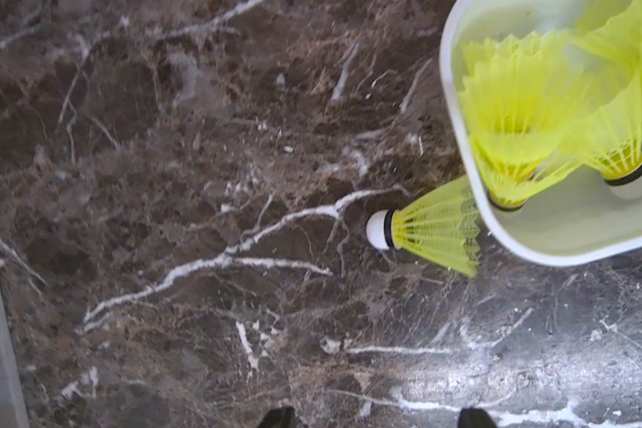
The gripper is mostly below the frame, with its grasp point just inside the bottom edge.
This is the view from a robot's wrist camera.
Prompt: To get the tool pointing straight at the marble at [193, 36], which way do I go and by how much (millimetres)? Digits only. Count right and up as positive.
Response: [-144, 73]

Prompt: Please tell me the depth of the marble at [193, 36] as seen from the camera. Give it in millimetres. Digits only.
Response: 295

